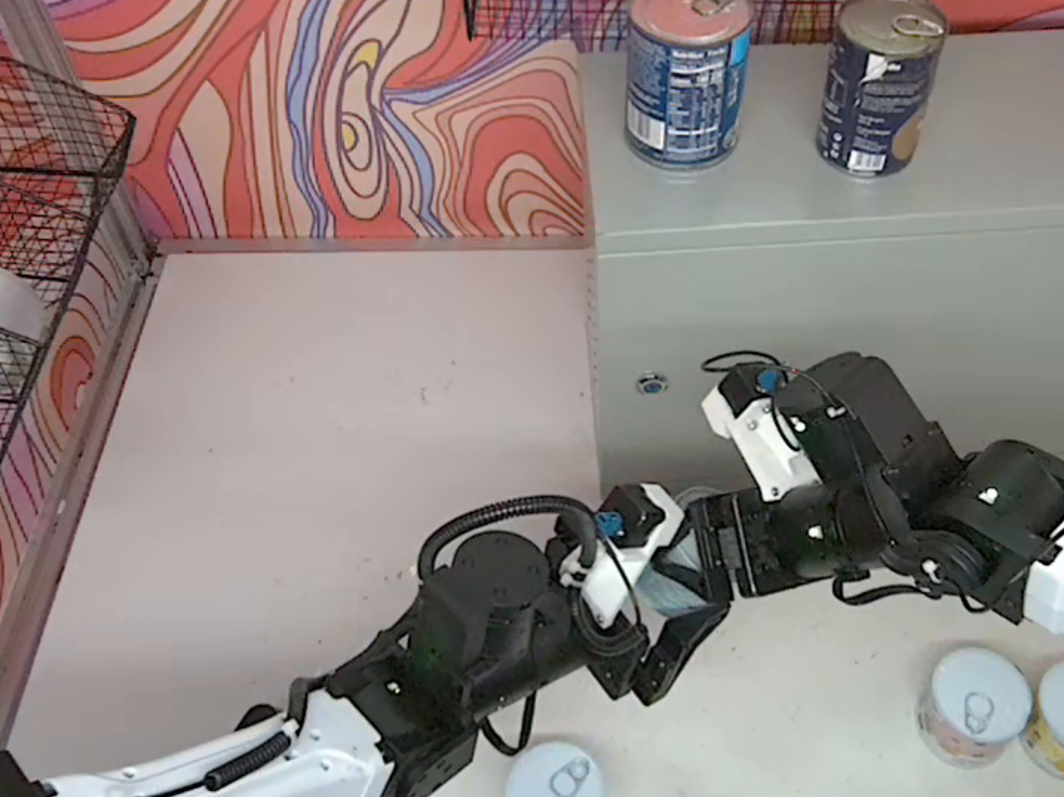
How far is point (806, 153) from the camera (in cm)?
81.5
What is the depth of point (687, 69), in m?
0.726
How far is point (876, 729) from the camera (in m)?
0.883
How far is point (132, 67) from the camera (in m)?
1.097
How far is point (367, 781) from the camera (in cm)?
57.5
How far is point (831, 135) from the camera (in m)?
0.786
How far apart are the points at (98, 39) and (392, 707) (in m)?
0.787
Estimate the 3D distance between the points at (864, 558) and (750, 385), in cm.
13.8
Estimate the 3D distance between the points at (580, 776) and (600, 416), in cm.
30.8
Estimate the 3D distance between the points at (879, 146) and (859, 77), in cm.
6.0
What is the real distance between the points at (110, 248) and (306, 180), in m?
0.237
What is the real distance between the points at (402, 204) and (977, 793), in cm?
83.1
